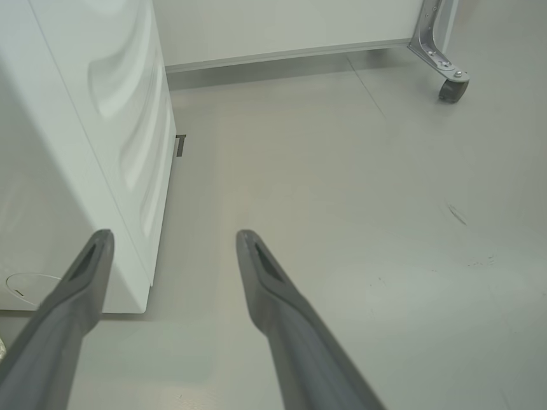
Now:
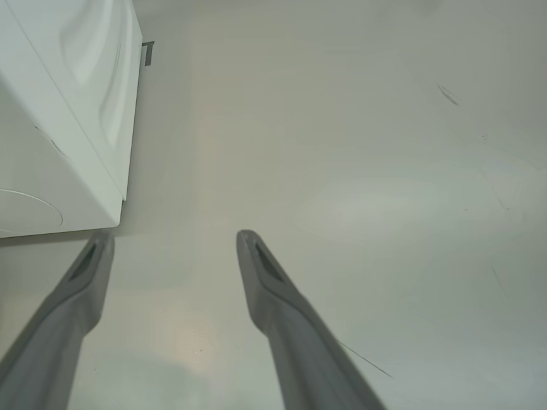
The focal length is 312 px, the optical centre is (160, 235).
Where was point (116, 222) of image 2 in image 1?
[141, 308]
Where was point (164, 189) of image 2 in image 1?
[188, 276]
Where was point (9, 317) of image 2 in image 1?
hidden
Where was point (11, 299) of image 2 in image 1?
hidden
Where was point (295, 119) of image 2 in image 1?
[313, 223]
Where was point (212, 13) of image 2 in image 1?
[238, 115]
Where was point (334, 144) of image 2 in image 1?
[350, 251]
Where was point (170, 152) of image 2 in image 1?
[195, 241]
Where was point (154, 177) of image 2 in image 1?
[180, 263]
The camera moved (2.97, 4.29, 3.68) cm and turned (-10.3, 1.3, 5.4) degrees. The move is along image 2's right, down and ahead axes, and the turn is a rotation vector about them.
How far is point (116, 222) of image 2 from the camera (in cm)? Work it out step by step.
In image 1: (141, 308)
Lens distortion: small
Without the rotation = (141, 308) rotated by (10.3, -1.3, -5.4) degrees = (139, 253)
Disparity in y = 253 - 222 = 31 px
Pixels from centre = 253 - 235 = 18 px
Depth = (focal length × move down - pixels from centre × move ahead) / disparity = (312 × 4.29 - 18 × 3.68) / 31 = (1338.48 - 66.24) / 31 = 1272.24 / 31 = 41.0 cm
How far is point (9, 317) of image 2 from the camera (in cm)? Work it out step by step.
In image 1: hidden, so can't triangulate
Depth ≈ 42.3 cm
